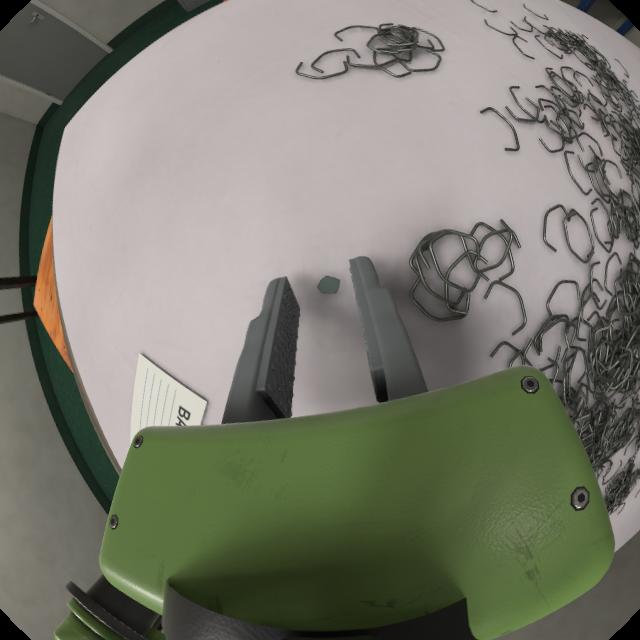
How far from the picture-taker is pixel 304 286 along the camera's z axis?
157 mm

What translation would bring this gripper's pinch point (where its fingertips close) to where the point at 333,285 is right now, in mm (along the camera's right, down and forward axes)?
(6, 6, 8)

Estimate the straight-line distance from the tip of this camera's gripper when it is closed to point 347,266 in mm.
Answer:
17

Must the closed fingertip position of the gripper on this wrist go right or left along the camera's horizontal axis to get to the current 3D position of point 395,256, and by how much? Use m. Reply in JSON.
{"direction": "right", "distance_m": 0.043}

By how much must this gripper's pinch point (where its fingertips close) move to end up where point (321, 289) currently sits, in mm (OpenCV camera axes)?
(-1, 8, 9)

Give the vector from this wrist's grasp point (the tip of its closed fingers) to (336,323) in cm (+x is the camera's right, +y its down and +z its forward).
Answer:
(0.8, 2.8, 1.3)

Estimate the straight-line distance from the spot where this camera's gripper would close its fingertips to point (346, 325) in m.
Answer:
0.035

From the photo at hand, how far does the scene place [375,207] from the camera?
14.4 centimetres

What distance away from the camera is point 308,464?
4.1 cm

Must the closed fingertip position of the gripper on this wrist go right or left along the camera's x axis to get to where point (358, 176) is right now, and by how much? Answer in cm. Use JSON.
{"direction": "right", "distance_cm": 2.2}

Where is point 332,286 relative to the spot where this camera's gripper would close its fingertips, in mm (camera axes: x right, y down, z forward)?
(6, 6, 8)

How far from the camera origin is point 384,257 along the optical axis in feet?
0.483

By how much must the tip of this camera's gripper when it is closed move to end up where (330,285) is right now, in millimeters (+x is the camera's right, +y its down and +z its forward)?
(5, 6, 8)

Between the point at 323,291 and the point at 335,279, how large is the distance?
10mm

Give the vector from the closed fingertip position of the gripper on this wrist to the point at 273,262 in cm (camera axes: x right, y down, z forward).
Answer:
(-3.0, -1.0, 1.4)

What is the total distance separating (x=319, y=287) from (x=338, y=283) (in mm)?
12

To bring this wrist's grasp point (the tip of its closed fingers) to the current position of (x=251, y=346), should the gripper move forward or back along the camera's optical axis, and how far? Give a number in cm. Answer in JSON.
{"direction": "back", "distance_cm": 5.1}

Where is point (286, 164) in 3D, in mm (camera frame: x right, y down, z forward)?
(-22, -101, 148)

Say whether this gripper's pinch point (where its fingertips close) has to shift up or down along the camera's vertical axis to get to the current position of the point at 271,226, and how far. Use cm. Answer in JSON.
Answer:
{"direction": "up", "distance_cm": 3.3}
